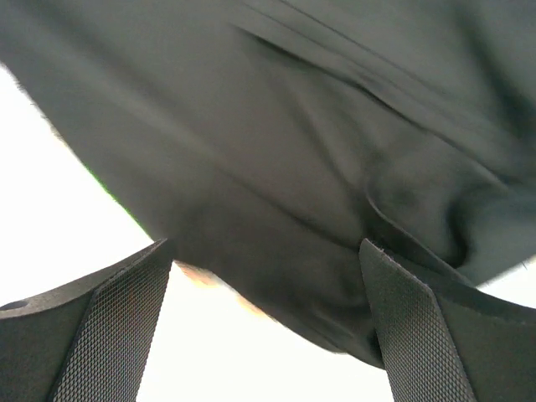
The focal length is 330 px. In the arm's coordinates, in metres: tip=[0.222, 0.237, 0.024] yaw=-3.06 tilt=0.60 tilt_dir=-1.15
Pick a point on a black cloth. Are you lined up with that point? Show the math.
Black cloth: pixel (295, 130)
Going straight down, the gripper lands at: (271, 236)
Error right in the image ≈ 0.010 m
Error up in the image ≈ 0.051 m
Image right, in the arm's axes = (cos(yaw), sin(yaw)) = (cos(-3.06), sin(-3.06)) = (-0.997, -0.082)
Image up, in the arm's axes = (-sin(yaw), cos(yaw)) = (0.082, -0.997)
Move = error right · image right + error up · image up = 0.010 · (-0.997, -0.082) + 0.051 · (0.082, -0.997) = (-0.006, -0.052) m
Goal = tip + move = (0.222, 0.237) + (-0.006, -0.052) = (0.216, 0.185) m
Length of the move = √((-0.006)² + (-0.052)²) = 0.052 m
Lined up (within 0.02 m)? 0.052 ≥ 0.02, so no
